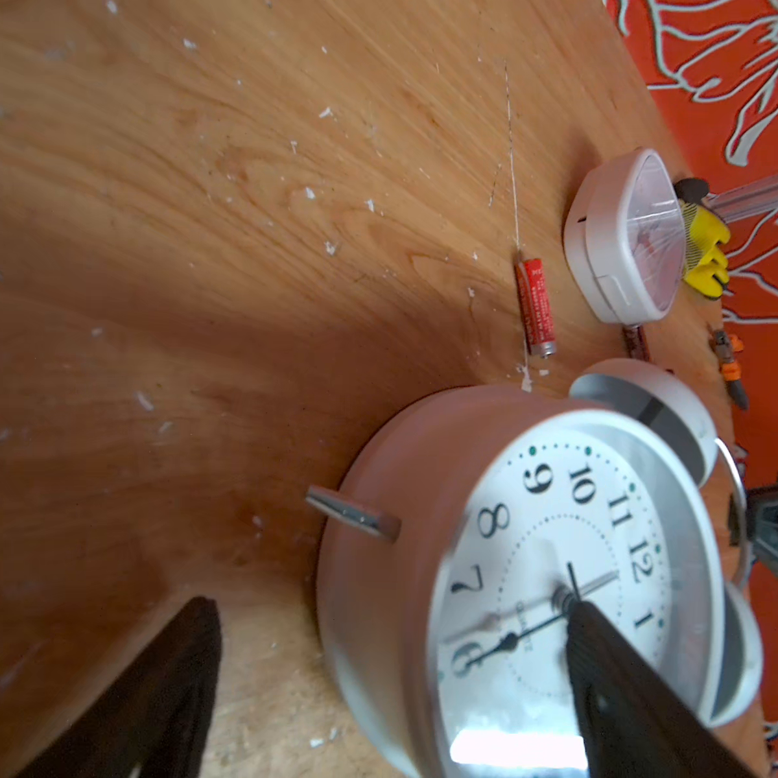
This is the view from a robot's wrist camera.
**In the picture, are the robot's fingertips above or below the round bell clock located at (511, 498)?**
Below.

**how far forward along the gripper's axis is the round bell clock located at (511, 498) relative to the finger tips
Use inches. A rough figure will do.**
1in.

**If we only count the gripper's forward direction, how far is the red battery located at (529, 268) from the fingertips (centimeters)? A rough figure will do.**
17cm.

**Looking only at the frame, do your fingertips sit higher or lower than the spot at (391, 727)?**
Higher.

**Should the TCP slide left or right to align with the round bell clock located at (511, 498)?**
Right.

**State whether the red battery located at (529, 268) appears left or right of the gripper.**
Right.

